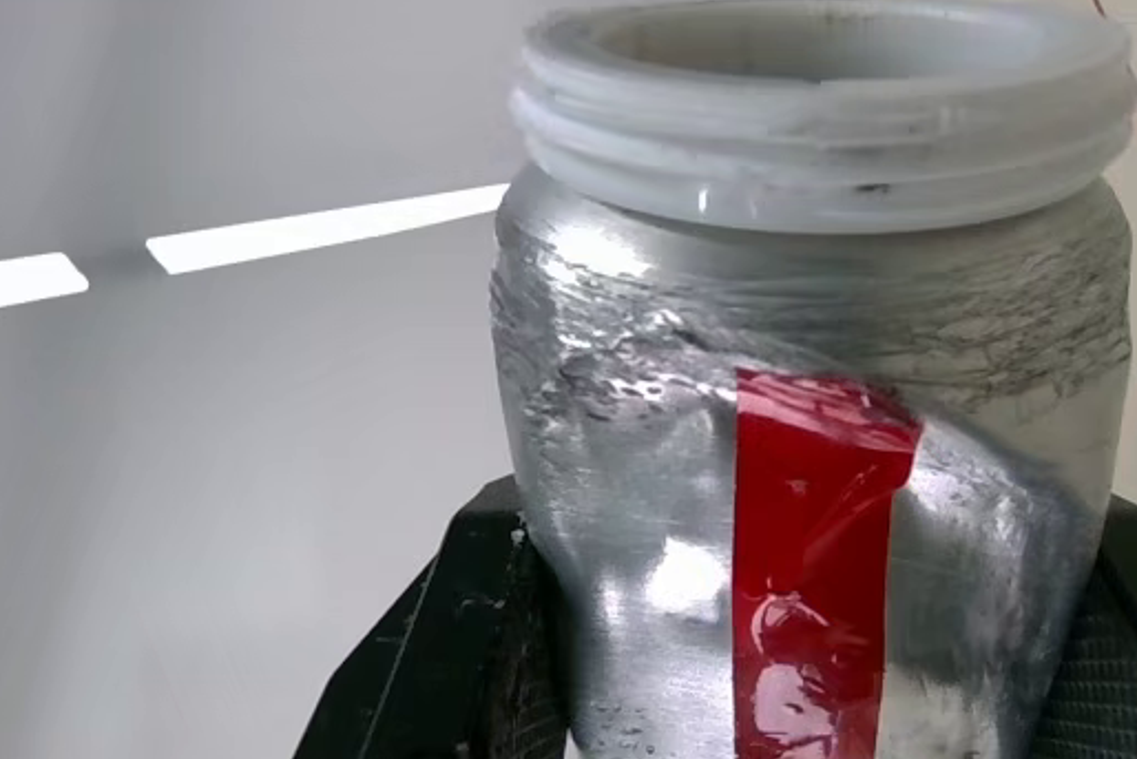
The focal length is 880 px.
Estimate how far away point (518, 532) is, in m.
0.071
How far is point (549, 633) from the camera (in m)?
0.073
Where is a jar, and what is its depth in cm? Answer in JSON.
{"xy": [819, 439], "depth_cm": 5.6}
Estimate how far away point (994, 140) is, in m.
0.055
